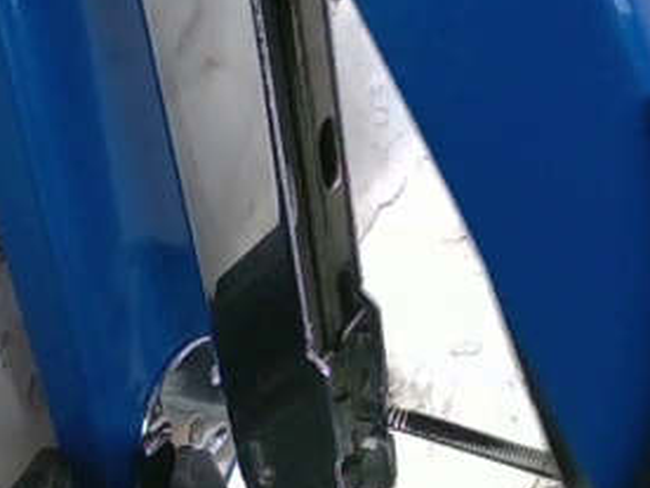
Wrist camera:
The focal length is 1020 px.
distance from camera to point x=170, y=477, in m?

0.140 meters

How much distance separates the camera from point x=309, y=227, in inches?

4.7 inches

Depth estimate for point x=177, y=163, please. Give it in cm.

13.9 centimeters

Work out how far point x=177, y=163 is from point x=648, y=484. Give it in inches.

2.8 inches

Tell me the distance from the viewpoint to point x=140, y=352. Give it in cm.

13.3 centimeters

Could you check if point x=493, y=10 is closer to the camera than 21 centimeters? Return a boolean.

true

